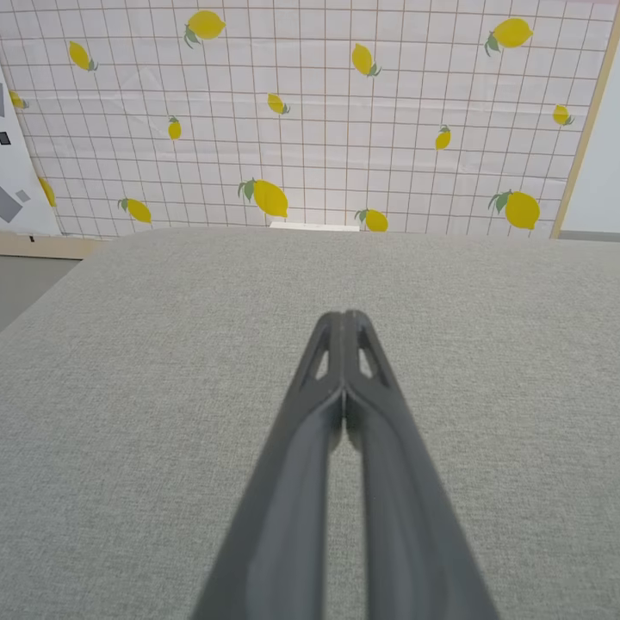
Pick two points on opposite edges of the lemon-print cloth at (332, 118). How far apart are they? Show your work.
Physical size ≈ 122.4 cm
Endpoints: (21, 118), (586, 118)
Size in pixels = 586 - 21 = 565 px
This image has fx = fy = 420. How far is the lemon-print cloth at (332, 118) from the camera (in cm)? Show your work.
Distance = focal length × physical size / size in pixels = 420 × 122.4 / 565 = 91.0 cm
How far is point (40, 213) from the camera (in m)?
1.050
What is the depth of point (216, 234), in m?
0.495
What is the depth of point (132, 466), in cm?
23.7
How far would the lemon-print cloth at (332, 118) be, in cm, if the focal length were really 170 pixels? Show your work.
Distance = focal length × physical size / size in pixels = 170 × 122.4 / 565 = 36.8 cm
